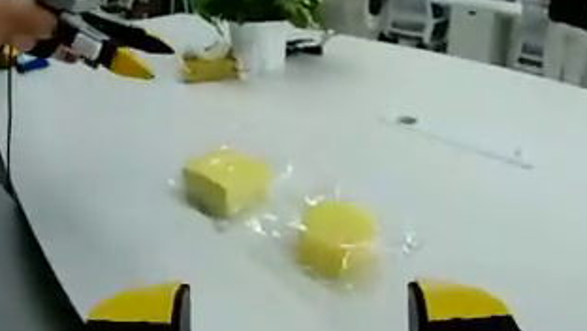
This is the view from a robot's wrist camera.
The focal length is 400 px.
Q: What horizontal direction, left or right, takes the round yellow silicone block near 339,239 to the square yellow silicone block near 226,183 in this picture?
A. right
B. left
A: B.
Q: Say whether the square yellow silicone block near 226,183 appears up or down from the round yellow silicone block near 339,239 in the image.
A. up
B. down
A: A.
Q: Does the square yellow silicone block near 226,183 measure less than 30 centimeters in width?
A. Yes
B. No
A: A.
